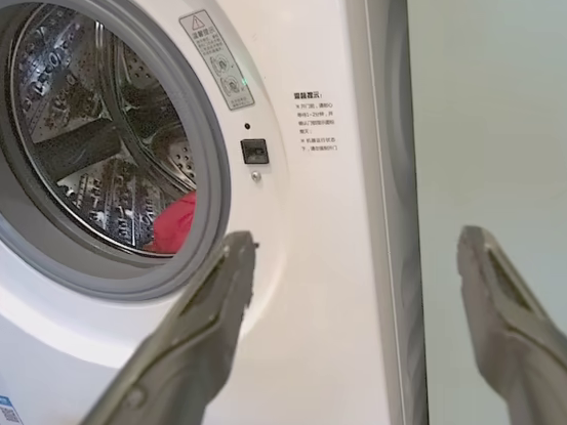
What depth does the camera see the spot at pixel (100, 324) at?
roughly 24.4 inches

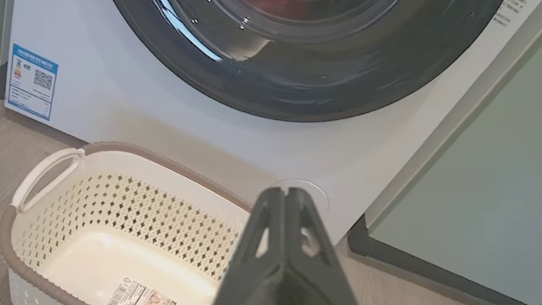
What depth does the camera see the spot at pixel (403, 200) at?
roughly 27.9 inches

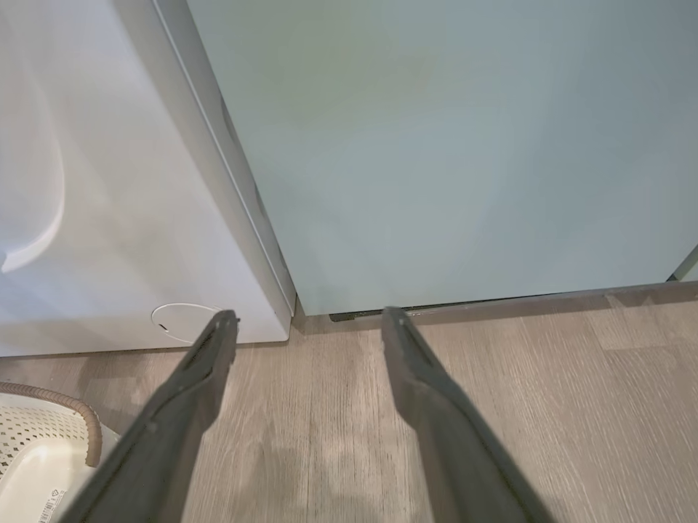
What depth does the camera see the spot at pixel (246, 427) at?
roughly 17.3 inches

